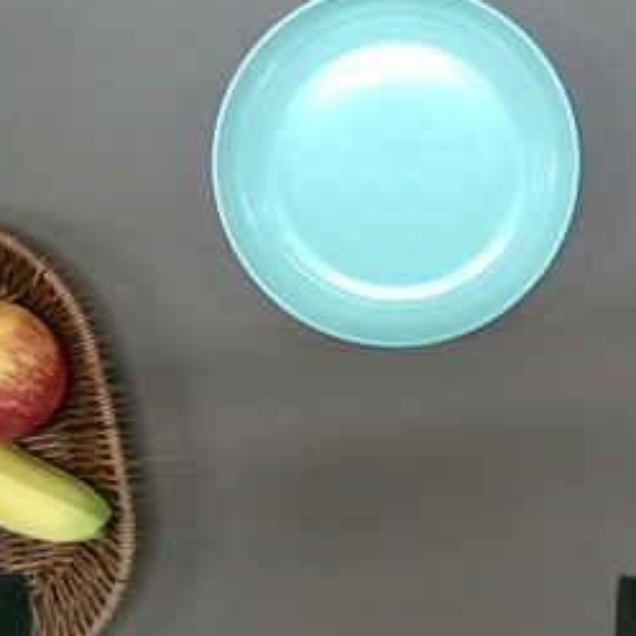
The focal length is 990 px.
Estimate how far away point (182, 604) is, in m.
0.588
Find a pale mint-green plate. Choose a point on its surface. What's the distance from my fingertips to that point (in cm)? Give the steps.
Where the fingertips would meet: pixel (326, 597), depth: about 16.4 cm
Pale mint-green plate: pixel (394, 159), depth: about 55.1 cm
Forward = object depth - fingertip depth = 55.1 - 16.4 = 38.7 cm
Right of the fingertips: about 1.4 cm
Down from the fingertips: about -9.8 cm
Straight-line distance = sqrt(forward^2 + right^2 + down^2) = sqrt(38.7^2 + 1.4^2 + (-9.8)^2) = 39.9 cm
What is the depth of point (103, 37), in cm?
55.4
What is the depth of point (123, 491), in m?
0.547
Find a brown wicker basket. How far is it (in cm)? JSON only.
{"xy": [77, 581], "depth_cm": 57.0}
